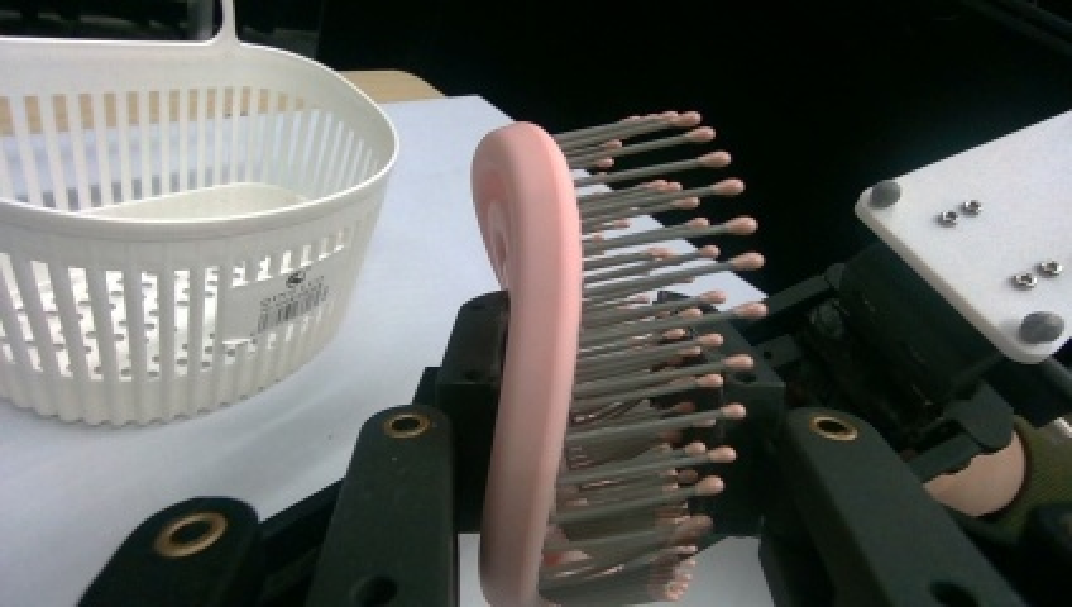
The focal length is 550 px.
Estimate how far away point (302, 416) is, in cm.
23.5
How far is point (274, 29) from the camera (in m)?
2.066
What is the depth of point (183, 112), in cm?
23.6
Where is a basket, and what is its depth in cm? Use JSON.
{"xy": [198, 158], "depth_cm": 25.7}
